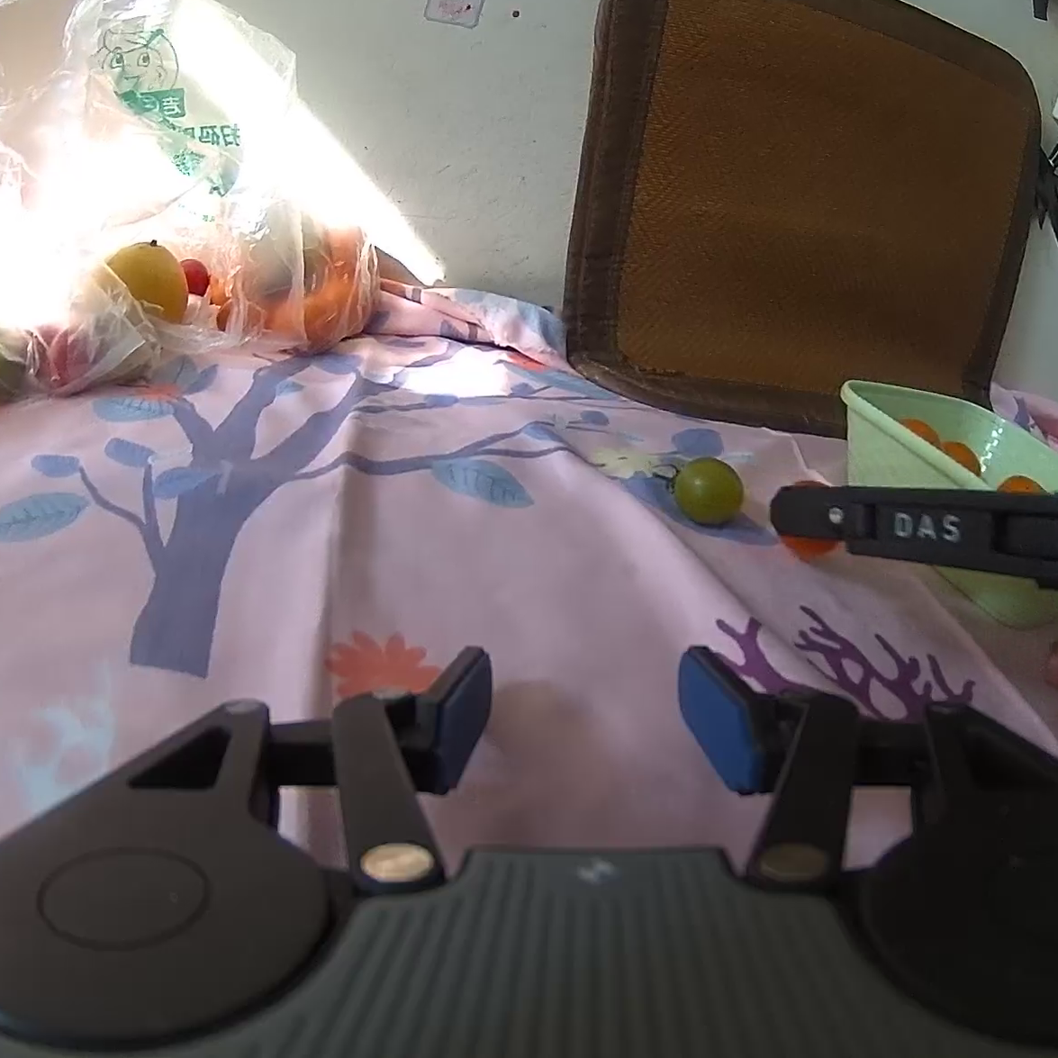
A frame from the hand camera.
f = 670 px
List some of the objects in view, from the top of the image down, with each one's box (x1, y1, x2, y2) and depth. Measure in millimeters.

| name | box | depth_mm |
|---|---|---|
| yellow round fruit | [106, 241, 188, 323] | 270 |
| red round fruit | [181, 258, 211, 297] | 303 |
| red round fruit | [28, 324, 63, 386] | 224 |
| red round fruit | [47, 327, 95, 393] | 228 |
| green round fruit | [673, 457, 745, 527] | 252 |

